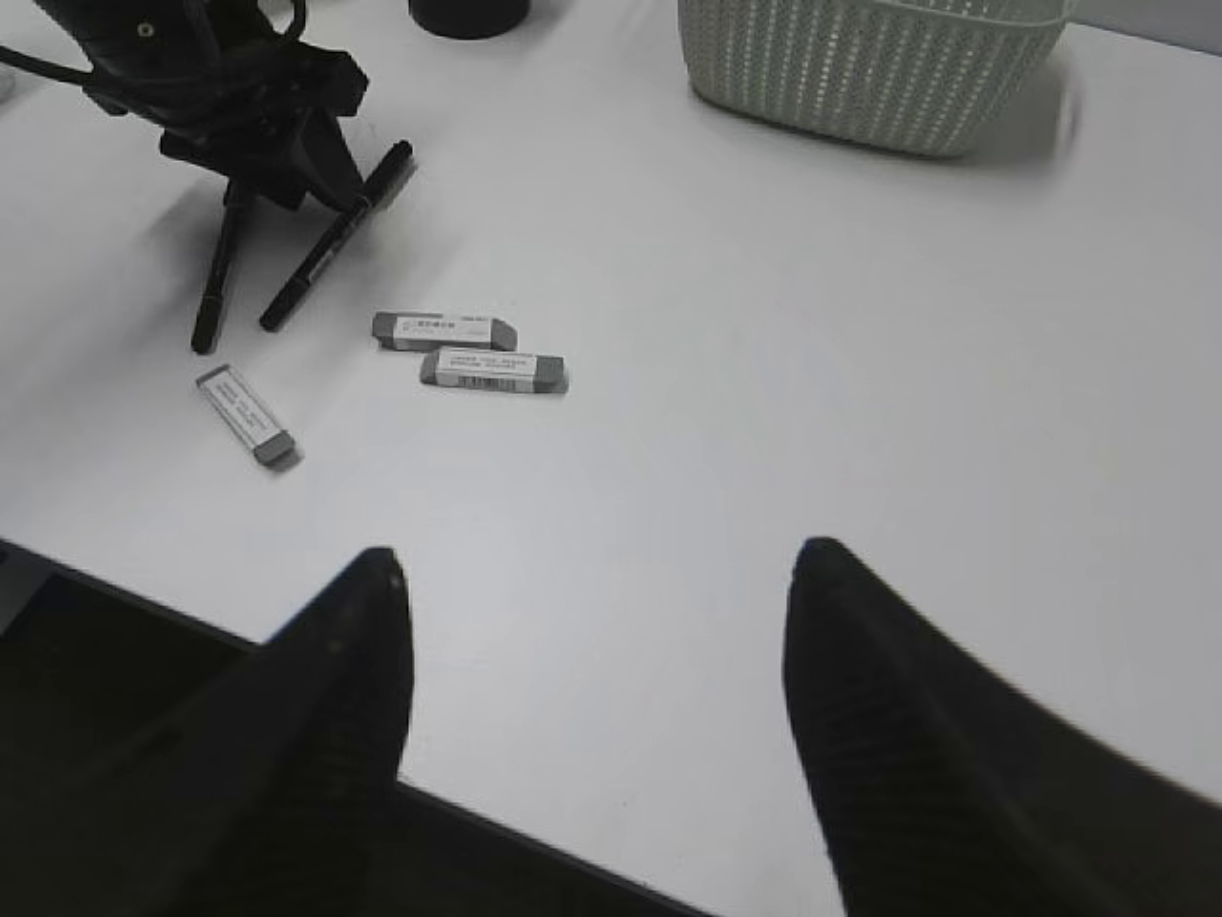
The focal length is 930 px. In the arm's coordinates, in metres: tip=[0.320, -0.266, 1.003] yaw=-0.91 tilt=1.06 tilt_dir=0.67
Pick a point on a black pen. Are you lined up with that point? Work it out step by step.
Black pen: pixel (396, 167)
Where the gripper would land, going straight down: (616, 913)
Gap right in the image ≈ -0.105 m
Gap up in the image ≈ 0.342 m
Image right, in the arm's axes = (cos(yaw), sin(yaw)) = (cos(-0.91), sin(-0.91)) = (0.614, -0.790)
Image up, in the arm's axes = (-sin(yaw), cos(yaw)) = (0.790, 0.614)
Move = gap right × image right + gap up × image up = -0.105 × (0.614, -0.790) + 0.342 × (0.790, 0.614) = (0.206, 0.293) m
Target = tip + move = (0.320, -0.266) + (0.206, 0.293) = (0.526, 0.027) m
Length of the move = √(0.206² + 0.293²) = 0.358 m
Lined up (within 0.02 m)? 0.358 ≥ 0.02, so no
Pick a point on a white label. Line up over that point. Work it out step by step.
White label: pixel (249, 419)
Where the gripper would land, going straight down: (616, 913)
Gap right in the image ≈ -0.145 m
Gap up in the image ≈ 0.181 m
Image right, in the arm's axes = (cos(yaw), sin(yaw)) = (cos(-0.91), sin(-0.91)) = (0.614, -0.790)
Image up, in the arm's axes = (-sin(yaw), cos(yaw)) = (0.790, 0.614)
Move = gap right × image right + gap up × image up = -0.145 × (0.614, -0.790) + 0.181 × (0.790, 0.614) = (0.054, 0.226) m
Target = tip + move = (0.320, -0.266) + (0.054, 0.226) = (0.374, -0.040) m
Length of the move = √(0.054² + 0.226²) = 0.232 m
Lined up before moving (within 0.02 m)? 0.232 ≥ 0.02, so no
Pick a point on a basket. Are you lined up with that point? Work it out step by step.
Basket: pixel (898, 75)
Where the gripper would land, going straight down: (616, 913)
Gap right in the image ≈ 0.151 m
Gap up in the image ≈ 0.367 m
Image right, in the arm's axes = (cos(yaw), sin(yaw)) = (cos(-0.91), sin(-0.91)) = (0.614, -0.790)
Image up, in the arm's axes = (-sin(yaw), cos(yaw)) = (0.790, 0.614)
Move = gap right × image right + gap up × image up = 0.151 × (0.614, -0.790) + 0.367 × (0.790, 0.614) = (0.383, 0.106) m
Target = tip + move = (0.320, -0.266) + (0.383, 0.106) = (0.703, -0.160) m
Length of the move = √(0.383² + 0.106²) = 0.397 m
Lined up (within 0.02 m)? 0.397 ≥ 0.02, so no
